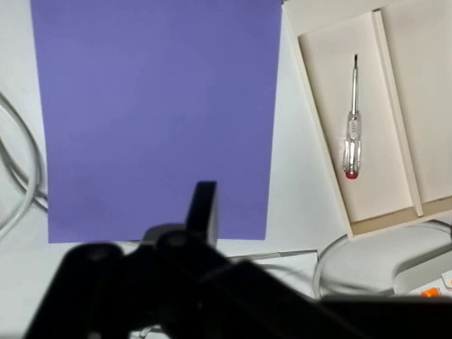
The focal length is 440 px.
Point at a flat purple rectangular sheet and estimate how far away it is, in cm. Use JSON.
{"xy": [157, 89], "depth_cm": 48.6}
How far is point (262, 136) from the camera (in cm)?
50.8
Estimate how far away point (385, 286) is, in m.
0.576
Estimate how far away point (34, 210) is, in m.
0.533
